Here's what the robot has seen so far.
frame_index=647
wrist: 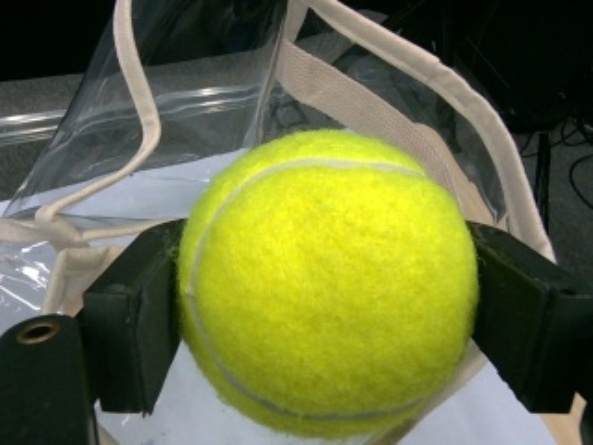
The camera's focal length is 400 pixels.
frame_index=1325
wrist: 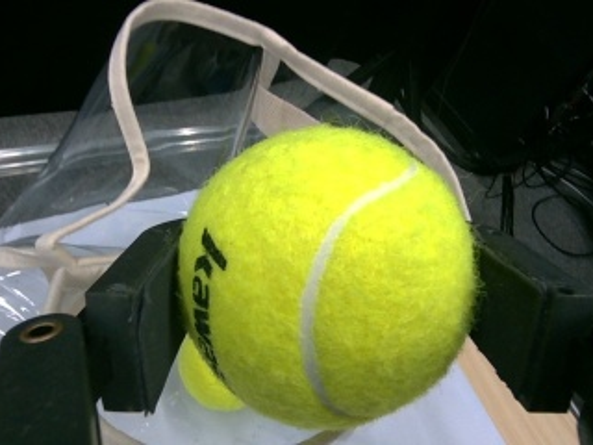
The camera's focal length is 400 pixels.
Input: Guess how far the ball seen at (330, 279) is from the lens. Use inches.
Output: 2.5
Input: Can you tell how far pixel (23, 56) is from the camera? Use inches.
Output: 40.9
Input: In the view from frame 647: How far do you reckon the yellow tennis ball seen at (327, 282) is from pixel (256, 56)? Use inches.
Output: 7.3
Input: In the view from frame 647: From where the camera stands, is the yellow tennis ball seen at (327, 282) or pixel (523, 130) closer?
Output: yellow tennis ball seen at (327, 282)
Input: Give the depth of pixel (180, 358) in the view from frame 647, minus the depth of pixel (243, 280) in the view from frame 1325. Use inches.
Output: 8.6
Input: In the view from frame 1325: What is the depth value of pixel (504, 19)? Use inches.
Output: 49.5
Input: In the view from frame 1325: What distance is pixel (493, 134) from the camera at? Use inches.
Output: 59.1
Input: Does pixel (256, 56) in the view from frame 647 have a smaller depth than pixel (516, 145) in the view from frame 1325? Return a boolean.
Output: True
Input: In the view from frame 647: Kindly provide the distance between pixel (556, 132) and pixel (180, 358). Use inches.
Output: 66.0
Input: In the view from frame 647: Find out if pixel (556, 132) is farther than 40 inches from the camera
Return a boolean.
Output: True
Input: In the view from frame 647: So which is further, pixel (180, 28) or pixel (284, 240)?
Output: pixel (180, 28)
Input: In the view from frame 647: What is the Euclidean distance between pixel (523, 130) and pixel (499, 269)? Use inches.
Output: 64.5
